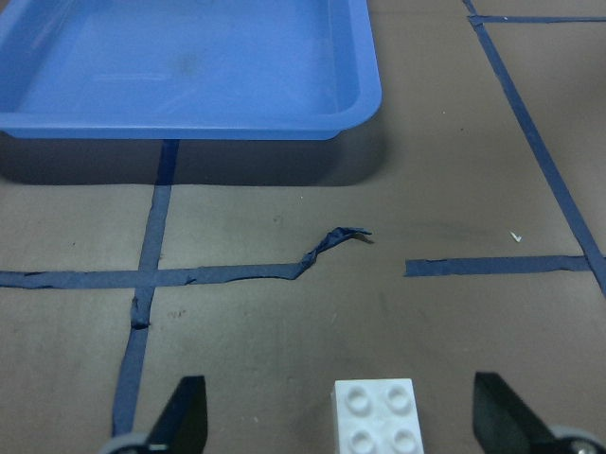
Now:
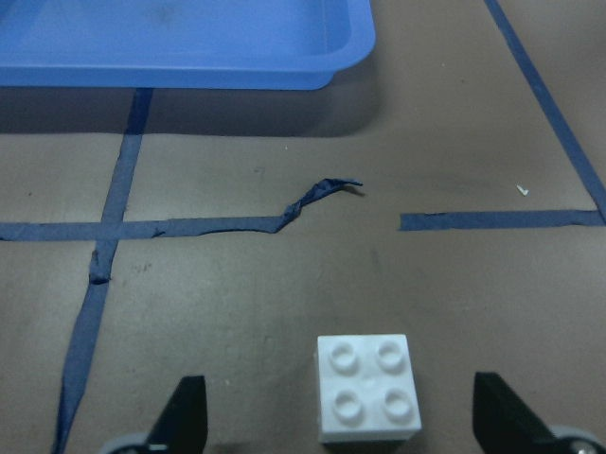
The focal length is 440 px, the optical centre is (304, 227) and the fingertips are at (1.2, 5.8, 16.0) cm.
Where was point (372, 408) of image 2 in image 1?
[383, 445]
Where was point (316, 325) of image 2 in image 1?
[332, 366]
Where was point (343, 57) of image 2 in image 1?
[352, 116]
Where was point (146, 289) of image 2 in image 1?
[181, 334]
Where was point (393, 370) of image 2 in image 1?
[401, 411]
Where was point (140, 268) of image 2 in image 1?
[175, 313]
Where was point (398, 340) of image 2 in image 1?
[404, 384]
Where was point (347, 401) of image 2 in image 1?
[361, 439]
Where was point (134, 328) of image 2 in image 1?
[173, 370]
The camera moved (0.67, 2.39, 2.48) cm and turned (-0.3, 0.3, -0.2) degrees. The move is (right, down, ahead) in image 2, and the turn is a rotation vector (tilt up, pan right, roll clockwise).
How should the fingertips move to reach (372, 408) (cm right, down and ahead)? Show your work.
In image 1: (383, 445)
Lens distortion: small
Corrected for the turn = (383, 445) rotated by (0.3, -0.3, 0.2) degrees = (380, 442)
Disparity in y = 442 − 408 = 34 px
Pixels from centre = 442 − 227 = 215 px
Depth = (focal length × move down − pixels from centre × move ahead) ÷ disparity = (440 × 2.39 − 215 × 2.48) ÷ 34 = (1051.6 − 533.2) ÷ 34 = 518.4 ÷ 34 = 15.2 cm
Right of the camera = (x − centre x) × depth ÷ focal length = (372 − 304) × 15.2 ÷ 440 = 2.3 cm
Down from the camera = (y − centre y) × depth ÷ focal length = (408 − 227) × 15.2 ÷ 440 = 6.3 cm
From the fingertips = (right, down, depth) − fingertips = (2.3, 6.3, 15.2) − (1.2, 5.8, 16.0) = (1.1, 0.5, -0.8) cm
Between the fingers? yes
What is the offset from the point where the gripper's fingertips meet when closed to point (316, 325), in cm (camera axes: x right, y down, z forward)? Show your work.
In image 1: (332, 366)
Lens distortion: small
Corrected for the turn = (332, 366) rotated by (0.3, -0.3, 0.2) degrees = (329, 364)
Disparity in y = 364 − 325 = 39 px
Pixels from centre = 364 − 227 = 137 px
Depth = (focal length × move down − pixels from centre × move ahead) ÷ disparity = (440 × 2.39 − 137 × 2.48) ÷ 39 = (1051.6 − 339.76) ÷ 39 = 711.84 ÷ 39 = 18.3 cm
Right of the camera = (x − centre x) × depth ÷ focal length = (316 − 304) × 18.3 ÷ 440 = 0.5 cm
Down from the camera = (y − centre y) × depth ÷ focal length = (325 − 227) × 18.3 ÷ 440 = 4.1 cm
From the fingertips = (right, down, depth) − fingertips = (0.5, 4.1, 18.3) − (1.2, 5.8, 16.0) = (-0.7, -1.7, 2.3) cm
Between the fingers? no
